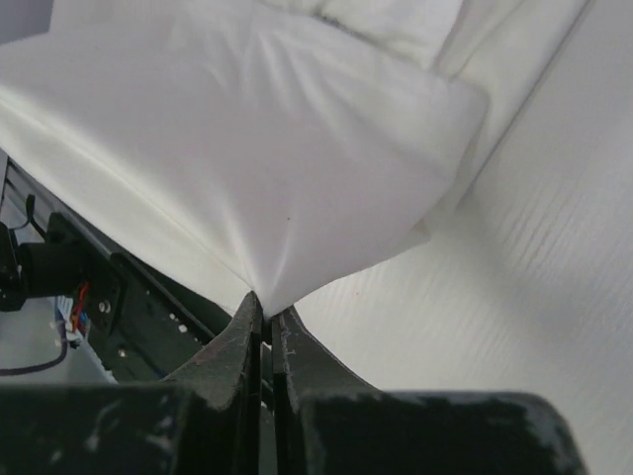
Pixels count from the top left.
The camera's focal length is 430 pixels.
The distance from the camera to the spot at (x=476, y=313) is 23.2 centimetres.
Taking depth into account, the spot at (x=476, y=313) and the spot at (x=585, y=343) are 4.9 centimetres apart.
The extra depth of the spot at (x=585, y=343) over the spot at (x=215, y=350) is 11.4 centimetres.
